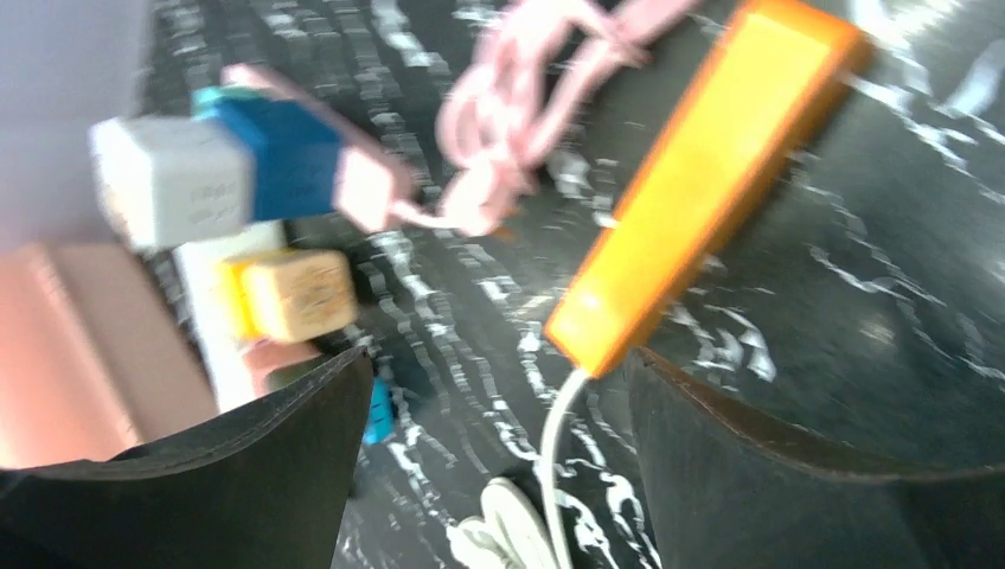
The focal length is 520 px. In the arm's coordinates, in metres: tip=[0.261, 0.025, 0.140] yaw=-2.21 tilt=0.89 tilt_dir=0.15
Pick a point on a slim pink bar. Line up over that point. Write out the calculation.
Slim pink bar: pixel (375, 180)
Where the gripper would land: (627, 292)
Error right in the image ~ -0.186 m
Error up in the image ~ 0.032 m
Image right, in the arm's axes = (cos(yaw), sin(yaw)) = (cos(-2.21), sin(-2.21)) = (-0.597, -0.803)
Image up, in the arm's axes = (-sin(yaw), cos(yaw)) = (0.803, -0.597)
Move = error right * image right + error up * image up = -0.186 * (-0.597, -0.803) + 0.032 * (0.803, -0.597) = (0.137, 0.130) m
Target = tip + move = (0.261, 0.025) + (0.137, 0.130) = (0.398, 0.155) m
Distance to move = sqrt(0.137**2 + 0.130**2) = 0.189 m
Lined up before the move (within 0.02 m)? 0.189 >= 0.02, so no
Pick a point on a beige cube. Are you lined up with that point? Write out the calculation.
Beige cube: pixel (298, 283)
Where the gripper would land: (627, 292)
Error right in the image ~ -0.236 m
Error up in the image ~ -0.037 m
Image right, in the arm's axes = (cos(yaw), sin(yaw)) = (cos(-2.21), sin(-2.21)) = (-0.597, -0.803)
Image up, in the arm's axes = (-sin(yaw), cos(yaw)) = (0.803, -0.597)
Move = error right * image right + error up * image up = -0.236 * (-0.597, -0.803) + (-0.037) * (0.803, -0.597) = (0.111, 0.212) m
Target = tip + move = (0.261, 0.025) + (0.111, 0.212) = (0.372, 0.237) m
Distance to move = sqrt(0.111**2 + 0.212**2) = 0.239 m
Lined up (within 0.02 m)? 0.239 >= 0.02, so no
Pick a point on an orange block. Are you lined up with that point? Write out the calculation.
Orange block: pixel (766, 91)
Where the gripper would land: (627, 292)
Error right in the image ~ 0.043 m
Error up in the image ~ 0.074 m
Image right, in the arm's axes = (cos(yaw), sin(yaw)) = (cos(-2.21), sin(-2.21)) = (-0.597, -0.803)
Image up, in the arm's axes = (-sin(yaw), cos(yaw)) = (0.803, -0.597)
Move = error right * image right + error up * image up = 0.043 * (-0.597, -0.803) + 0.074 * (0.803, -0.597) = (0.034, -0.079) m
Target = tip + move = (0.261, 0.025) + (0.034, -0.079) = (0.295, -0.054) m
Distance to move = sqrt(0.034**2 + (-0.079)**2) = 0.086 m
Lined up (within 0.02 m)? 0.086 >= 0.02, so no
